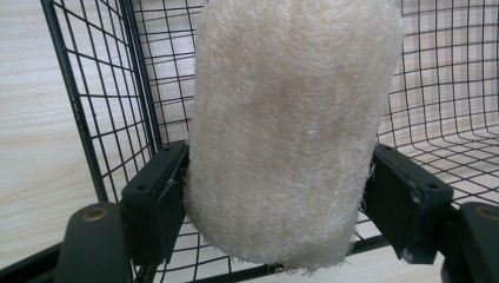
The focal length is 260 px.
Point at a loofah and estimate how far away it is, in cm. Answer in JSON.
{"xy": [297, 57], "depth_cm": 5.8}
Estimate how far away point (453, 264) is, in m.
0.062
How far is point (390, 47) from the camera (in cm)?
6.2
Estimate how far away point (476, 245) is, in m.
0.053
